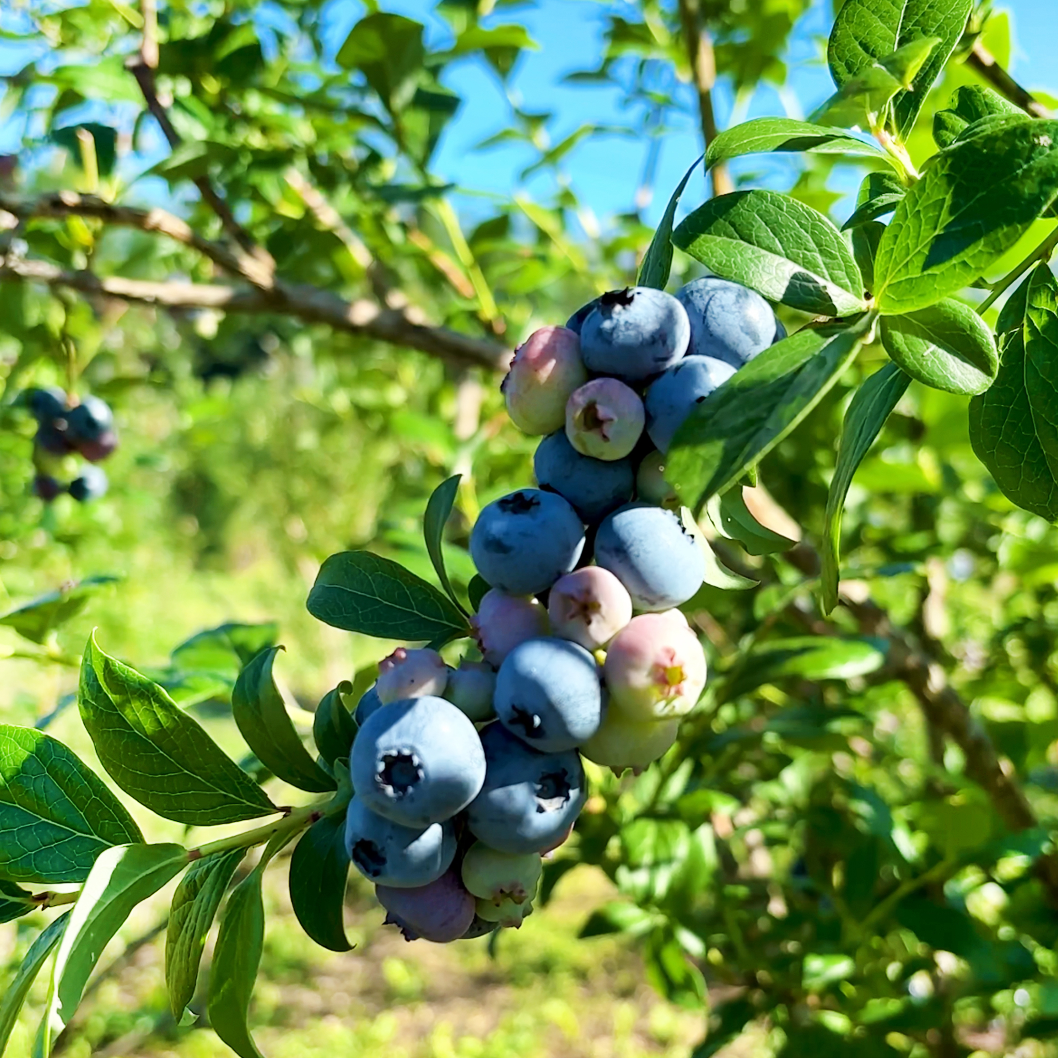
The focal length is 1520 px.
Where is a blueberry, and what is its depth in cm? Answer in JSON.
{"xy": [417, 762], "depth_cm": 18.4}
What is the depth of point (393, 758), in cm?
18.6
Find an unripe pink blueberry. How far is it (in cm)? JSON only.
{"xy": [543, 380], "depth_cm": 20.6}
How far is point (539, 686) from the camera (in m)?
0.189
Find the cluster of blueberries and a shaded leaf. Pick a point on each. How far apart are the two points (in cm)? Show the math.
Cluster of blueberries: at (553, 621), depth ≈ 20.1 cm
Shaded leaf: at (851, 457), depth ≈ 18.8 cm
Difference across the image ≈ 4.2 cm
Depth difference = 20.1 - 18.8 = 1.3 cm
Distance = sqrt(difference across the image^2 + depth difference^2) = sqrt(4.2^2 + 1.3^2) = 4.4 cm
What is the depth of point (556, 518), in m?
0.200
